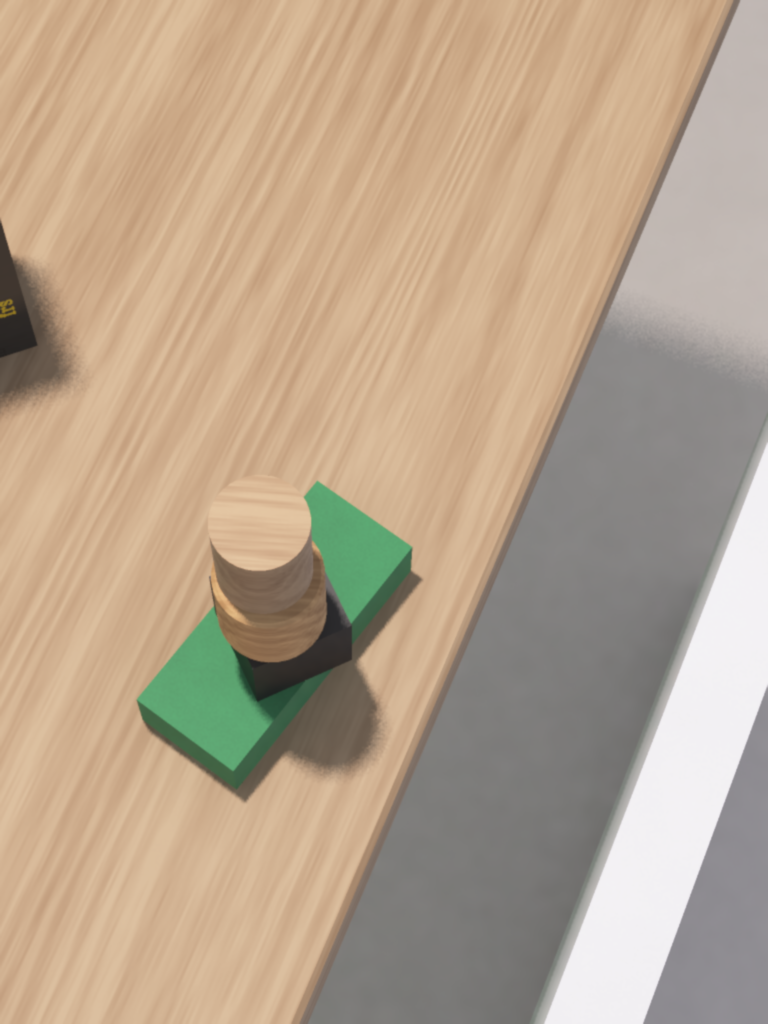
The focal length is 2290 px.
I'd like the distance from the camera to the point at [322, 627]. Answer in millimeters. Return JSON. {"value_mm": 638}
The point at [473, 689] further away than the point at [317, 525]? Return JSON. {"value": true}
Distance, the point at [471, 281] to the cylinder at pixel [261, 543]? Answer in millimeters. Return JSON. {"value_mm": 187}
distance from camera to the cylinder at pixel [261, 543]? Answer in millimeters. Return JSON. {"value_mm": 582}
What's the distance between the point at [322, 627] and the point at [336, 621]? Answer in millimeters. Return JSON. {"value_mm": 5}
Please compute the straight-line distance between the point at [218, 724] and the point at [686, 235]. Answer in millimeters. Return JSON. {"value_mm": 1005}
